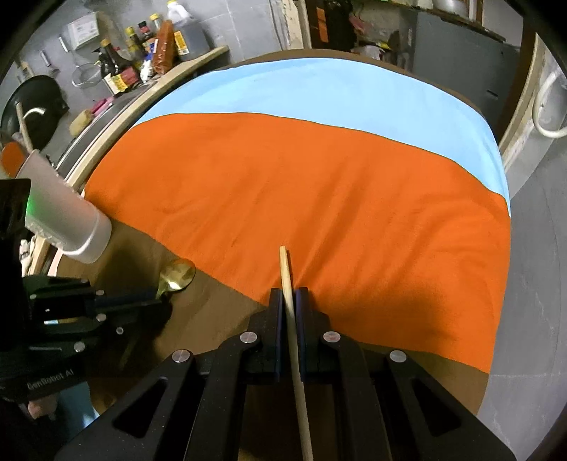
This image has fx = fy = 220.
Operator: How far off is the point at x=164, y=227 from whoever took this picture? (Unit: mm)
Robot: 157 millimetres
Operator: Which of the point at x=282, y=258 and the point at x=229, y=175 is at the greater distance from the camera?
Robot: The point at x=229, y=175
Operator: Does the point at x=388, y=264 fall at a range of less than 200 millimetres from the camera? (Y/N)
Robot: Y
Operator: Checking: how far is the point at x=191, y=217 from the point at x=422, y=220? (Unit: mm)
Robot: 167 millimetres
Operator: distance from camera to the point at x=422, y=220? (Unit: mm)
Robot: 126 millimetres
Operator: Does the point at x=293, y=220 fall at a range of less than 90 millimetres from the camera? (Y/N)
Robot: N
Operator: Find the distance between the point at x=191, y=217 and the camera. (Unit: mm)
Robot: 156 millimetres
